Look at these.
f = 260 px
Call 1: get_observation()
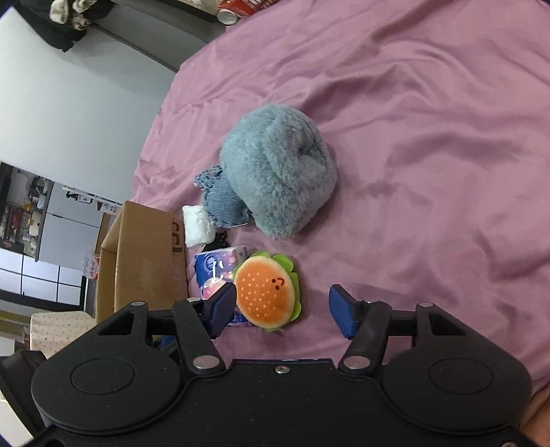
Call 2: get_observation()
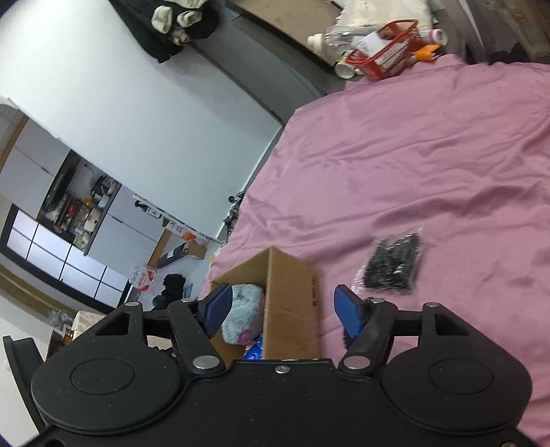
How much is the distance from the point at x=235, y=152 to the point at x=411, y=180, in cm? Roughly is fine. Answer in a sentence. The estimated distance from the point at x=411, y=180 to the point at x=235, y=152 is 138 centimetres.
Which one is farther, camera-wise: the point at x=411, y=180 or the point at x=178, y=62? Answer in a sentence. Of the point at x=411, y=180 and the point at x=178, y=62, the more remote from the camera is the point at x=178, y=62.
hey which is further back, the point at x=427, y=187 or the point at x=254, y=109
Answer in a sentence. Between the point at x=427, y=187 and the point at x=254, y=109, the more distant from the lens is the point at x=254, y=109.
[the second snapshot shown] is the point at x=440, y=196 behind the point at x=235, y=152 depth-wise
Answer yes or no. No.
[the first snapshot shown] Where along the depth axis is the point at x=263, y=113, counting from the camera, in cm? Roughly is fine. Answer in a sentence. The image puts the point at x=263, y=113 at a depth of 16 centimetres.
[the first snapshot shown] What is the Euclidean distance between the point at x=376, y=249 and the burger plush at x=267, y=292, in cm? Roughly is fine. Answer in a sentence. The direct distance between the point at x=376, y=249 and the burger plush at x=267, y=292 works out to 8 centimetres.
